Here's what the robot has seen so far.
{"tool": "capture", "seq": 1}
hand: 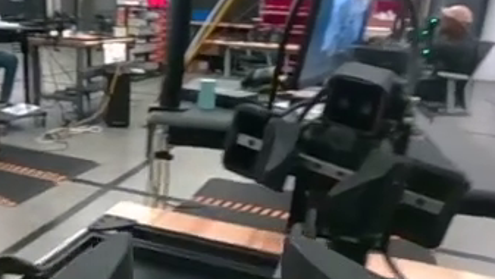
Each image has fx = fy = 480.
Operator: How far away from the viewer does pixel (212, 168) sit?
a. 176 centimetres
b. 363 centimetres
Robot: b
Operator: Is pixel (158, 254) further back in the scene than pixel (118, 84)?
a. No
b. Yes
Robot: a
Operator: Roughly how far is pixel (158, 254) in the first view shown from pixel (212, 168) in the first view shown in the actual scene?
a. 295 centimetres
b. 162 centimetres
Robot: a
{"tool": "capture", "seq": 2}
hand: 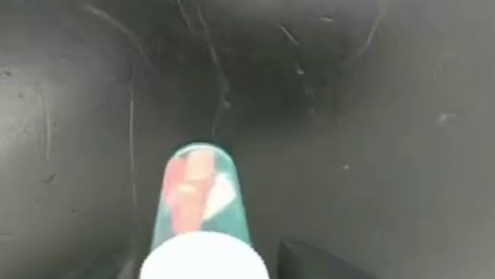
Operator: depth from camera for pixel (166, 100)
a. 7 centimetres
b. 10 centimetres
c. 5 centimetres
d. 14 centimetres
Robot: d
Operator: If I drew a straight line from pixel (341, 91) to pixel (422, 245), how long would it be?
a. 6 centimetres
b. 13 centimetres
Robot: a
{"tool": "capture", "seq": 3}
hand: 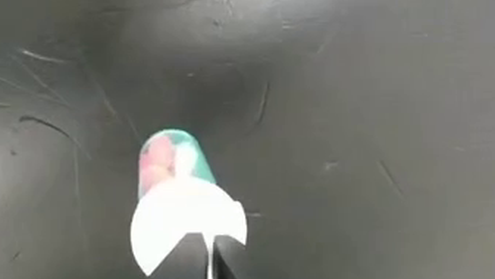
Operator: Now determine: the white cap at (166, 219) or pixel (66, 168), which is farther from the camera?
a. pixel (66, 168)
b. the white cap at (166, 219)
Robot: a
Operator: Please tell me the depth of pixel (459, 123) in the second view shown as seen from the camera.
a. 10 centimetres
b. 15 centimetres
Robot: b
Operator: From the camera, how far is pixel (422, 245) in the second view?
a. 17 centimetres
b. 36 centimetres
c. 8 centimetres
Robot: a
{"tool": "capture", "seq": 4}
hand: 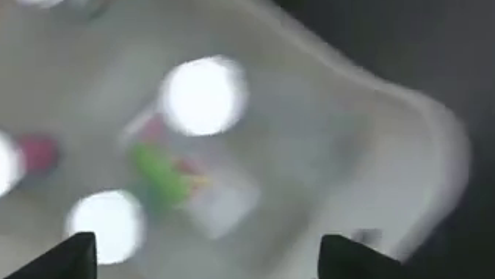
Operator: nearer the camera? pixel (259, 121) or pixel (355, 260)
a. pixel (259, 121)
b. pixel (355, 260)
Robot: b
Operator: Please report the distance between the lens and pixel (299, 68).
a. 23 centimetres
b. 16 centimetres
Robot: a
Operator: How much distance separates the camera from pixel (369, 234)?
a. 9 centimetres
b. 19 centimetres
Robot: b
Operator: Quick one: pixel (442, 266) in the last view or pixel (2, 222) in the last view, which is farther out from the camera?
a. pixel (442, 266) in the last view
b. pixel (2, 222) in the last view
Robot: a
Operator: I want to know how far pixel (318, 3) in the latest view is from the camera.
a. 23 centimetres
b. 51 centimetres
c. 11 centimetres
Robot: a
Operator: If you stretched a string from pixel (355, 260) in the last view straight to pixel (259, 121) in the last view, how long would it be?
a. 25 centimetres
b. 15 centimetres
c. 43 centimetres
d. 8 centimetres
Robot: b
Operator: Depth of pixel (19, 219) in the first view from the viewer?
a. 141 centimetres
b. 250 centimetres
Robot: b
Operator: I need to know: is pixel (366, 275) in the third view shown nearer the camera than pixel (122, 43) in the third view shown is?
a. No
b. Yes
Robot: a
